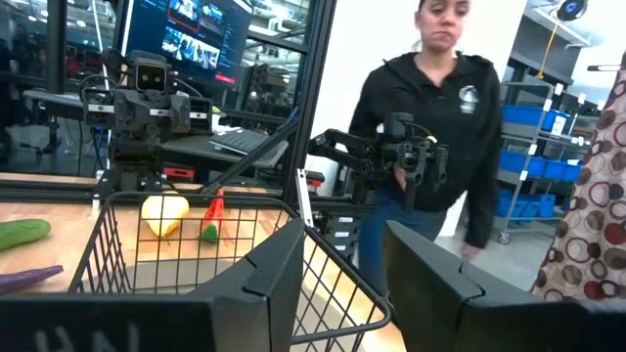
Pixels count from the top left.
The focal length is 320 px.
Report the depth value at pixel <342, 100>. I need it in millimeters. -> 3012 mm
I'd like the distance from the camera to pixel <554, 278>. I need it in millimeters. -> 787 mm
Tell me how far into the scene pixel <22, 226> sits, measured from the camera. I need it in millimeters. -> 474 mm
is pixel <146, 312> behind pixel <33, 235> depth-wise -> no
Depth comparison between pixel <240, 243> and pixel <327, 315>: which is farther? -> pixel <240, 243>
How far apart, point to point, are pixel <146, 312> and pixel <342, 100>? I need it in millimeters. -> 3085 mm
